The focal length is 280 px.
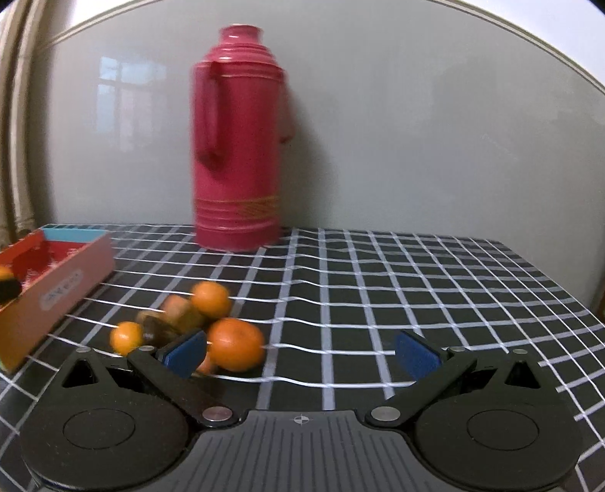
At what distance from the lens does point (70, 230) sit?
13.20 inches

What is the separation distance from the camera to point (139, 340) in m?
0.196

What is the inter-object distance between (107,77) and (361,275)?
2.285 ft

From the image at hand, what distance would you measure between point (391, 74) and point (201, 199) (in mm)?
424

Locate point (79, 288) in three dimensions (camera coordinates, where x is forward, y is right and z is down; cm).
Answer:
(26.7, -27.1, 4.7)

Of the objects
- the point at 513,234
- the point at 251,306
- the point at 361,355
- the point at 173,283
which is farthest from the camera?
the point at 513,234

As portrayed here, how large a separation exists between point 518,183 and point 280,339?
63.8 cm

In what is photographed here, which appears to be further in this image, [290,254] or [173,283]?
[290,254]

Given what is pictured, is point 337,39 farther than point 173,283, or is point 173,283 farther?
point 337,39

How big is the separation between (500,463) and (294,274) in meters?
0.343

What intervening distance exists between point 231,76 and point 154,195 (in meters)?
0.339

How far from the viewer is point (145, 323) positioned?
0.200 meters

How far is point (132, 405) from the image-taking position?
0.050 m

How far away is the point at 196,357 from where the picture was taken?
0.108 m

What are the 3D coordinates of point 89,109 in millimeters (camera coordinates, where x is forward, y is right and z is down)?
(489, -511, -341)

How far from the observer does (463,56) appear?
436 millimetres

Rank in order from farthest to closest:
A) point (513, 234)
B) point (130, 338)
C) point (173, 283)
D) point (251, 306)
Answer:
1. point (513, 234)
2. point (173, 283)
3. point (251, 306)
4. point (130, 338)

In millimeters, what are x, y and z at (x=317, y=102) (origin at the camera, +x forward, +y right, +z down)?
(493, 28, -272)

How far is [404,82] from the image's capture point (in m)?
0.469

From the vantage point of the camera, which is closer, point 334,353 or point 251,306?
point 334,353

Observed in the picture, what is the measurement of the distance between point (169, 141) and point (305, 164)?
0.290m

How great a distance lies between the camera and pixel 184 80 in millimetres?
479

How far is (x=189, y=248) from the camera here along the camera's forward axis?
434 millimetres
